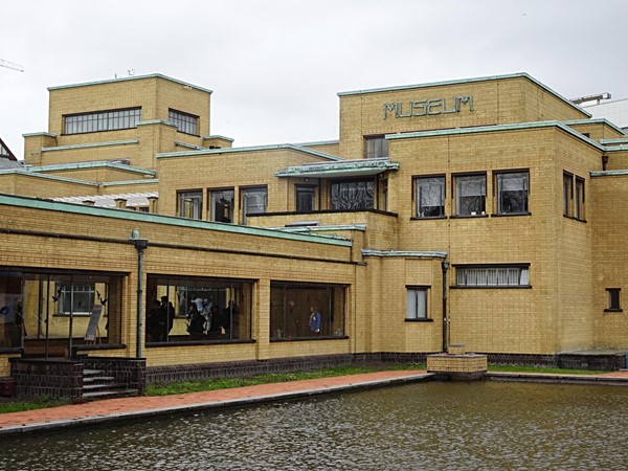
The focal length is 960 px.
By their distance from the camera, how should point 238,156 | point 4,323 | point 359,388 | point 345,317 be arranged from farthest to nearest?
point 238,156, point 345,317, point 359,388, point 4,323

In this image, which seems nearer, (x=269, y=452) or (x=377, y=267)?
(x=269, y=452)

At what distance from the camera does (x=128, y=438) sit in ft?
56.3

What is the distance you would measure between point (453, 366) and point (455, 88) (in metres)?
17.0

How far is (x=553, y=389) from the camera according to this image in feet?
90.3

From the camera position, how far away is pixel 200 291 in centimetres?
2808

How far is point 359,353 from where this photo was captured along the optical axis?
35.1 meters

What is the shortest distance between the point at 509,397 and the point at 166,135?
36.0 m

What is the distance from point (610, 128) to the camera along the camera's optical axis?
43094 mm

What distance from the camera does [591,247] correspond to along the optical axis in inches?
1506

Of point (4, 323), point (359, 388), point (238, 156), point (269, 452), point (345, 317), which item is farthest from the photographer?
point (238, 156)

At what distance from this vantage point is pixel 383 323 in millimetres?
35656

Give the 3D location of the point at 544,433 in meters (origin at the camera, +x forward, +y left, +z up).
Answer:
(18.23, -4.36, -3.75)

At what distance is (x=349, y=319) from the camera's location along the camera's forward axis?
114 ft

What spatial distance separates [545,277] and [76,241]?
17.8 m

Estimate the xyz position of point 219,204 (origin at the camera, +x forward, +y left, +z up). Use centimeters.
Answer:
(4209, 413, 135)

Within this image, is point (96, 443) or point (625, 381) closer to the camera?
point (96, 443)

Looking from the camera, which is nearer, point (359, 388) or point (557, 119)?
point (359, 388)

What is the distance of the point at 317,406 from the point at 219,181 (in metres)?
20.8

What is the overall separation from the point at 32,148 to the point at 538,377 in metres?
40.2

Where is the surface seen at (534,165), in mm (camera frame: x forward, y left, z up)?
(34969, -7985, 2522)

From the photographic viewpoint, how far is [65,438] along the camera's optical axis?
672 inches

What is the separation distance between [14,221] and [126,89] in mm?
38691
